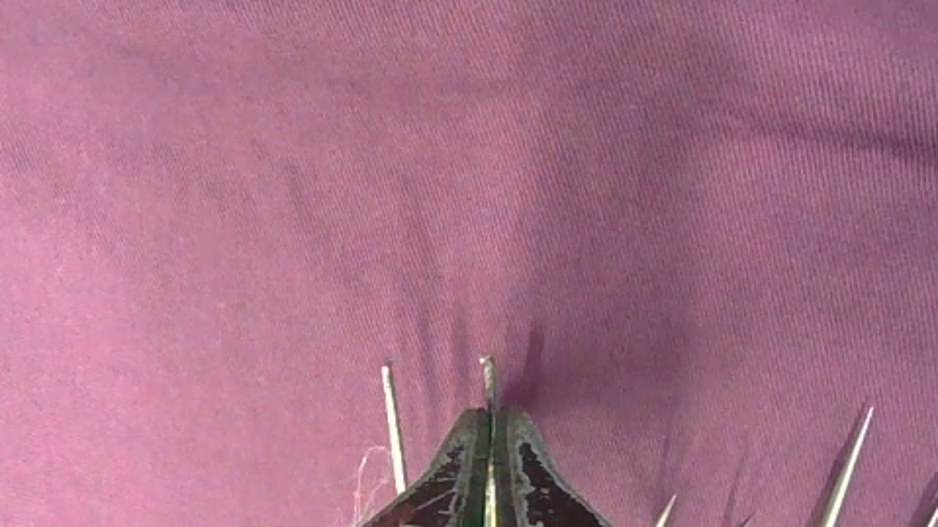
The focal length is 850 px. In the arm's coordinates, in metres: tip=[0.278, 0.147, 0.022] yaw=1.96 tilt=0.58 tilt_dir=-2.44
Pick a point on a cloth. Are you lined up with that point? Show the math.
Cloth: pixel (778, 128)
Going straight down, the gripper lands at: (501, 409)
Gap right in the image ≈ 0.044 m
Gap up in the image ≈ 0.051 m
Image right, in the arm's axes = (cos(yaw), sin(yaw)) = (cos(1.96), sin(1.96)) = (-0.379, 0.925)
Image up, in the arm's axes = (-sin(yaw), cos(yaw)) = (-0.925, -0.379)
Move = gap right * image right + gap up * image up = 0.044 * (-0.379, 0.925) + 0.051 * (-0.925, -0.379) = (-0.064, 0.021) m
Target = tip + move = (0.278, 0.147) + (-0.064, 0.021) = (0.214, 0.168) m
Distance to move = sqrt((-0.064)^2 + 0.021^2) = 0.067 m
Lined up (within 0.02 m)? 0.067 >= 0.02, so no
